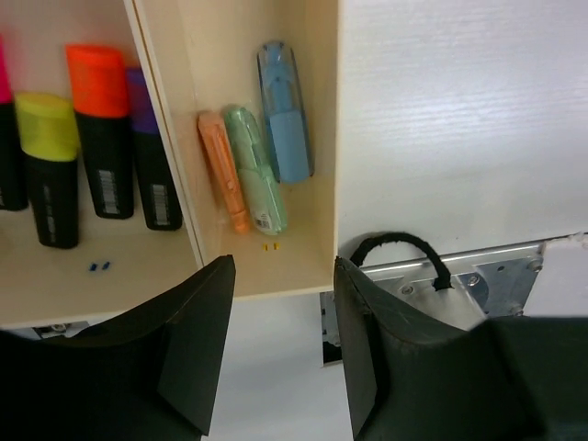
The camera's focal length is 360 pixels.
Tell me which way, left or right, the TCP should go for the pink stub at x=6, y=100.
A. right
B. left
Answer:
B
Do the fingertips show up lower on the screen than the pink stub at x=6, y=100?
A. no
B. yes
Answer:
B
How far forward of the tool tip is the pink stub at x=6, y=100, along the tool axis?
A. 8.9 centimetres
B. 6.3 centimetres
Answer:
A
